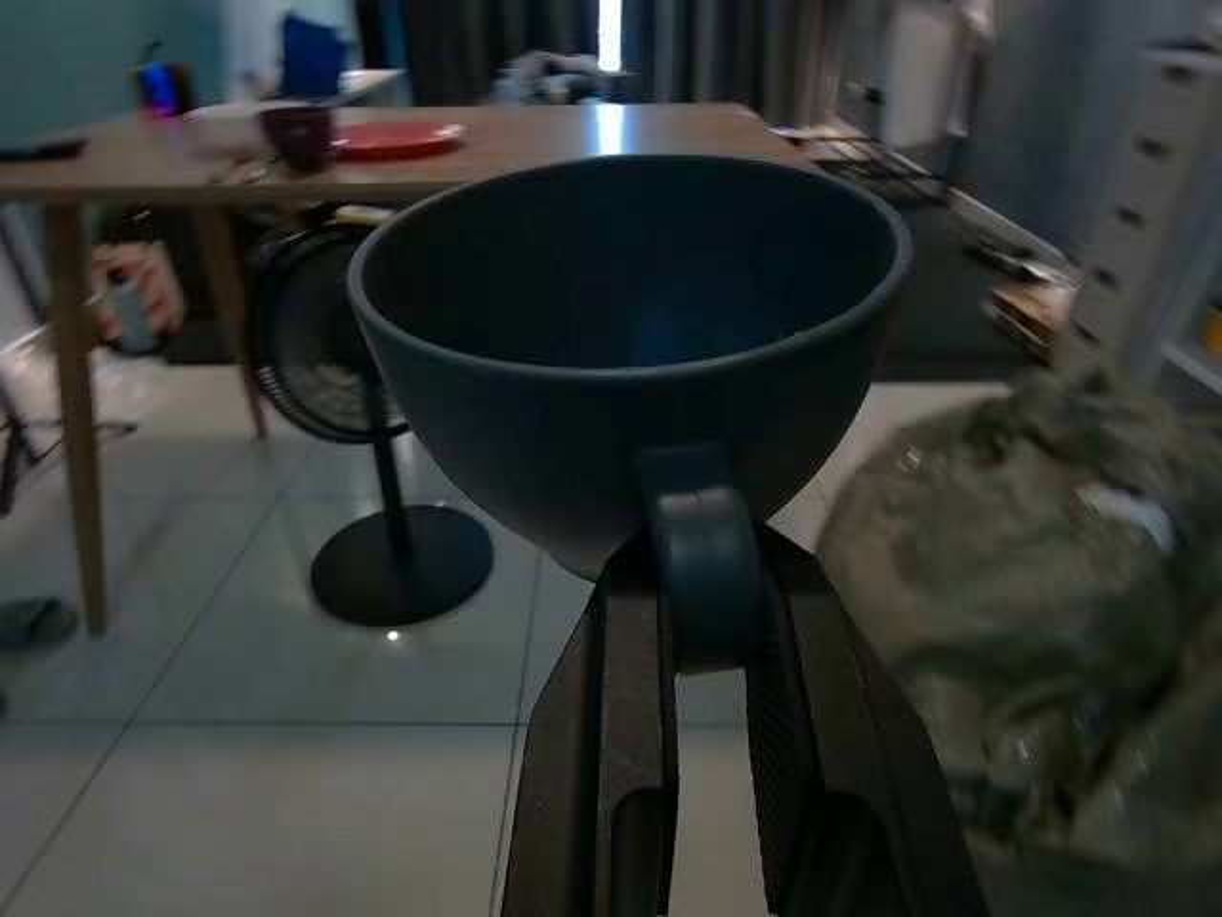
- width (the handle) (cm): 1.1
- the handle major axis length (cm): 2.6
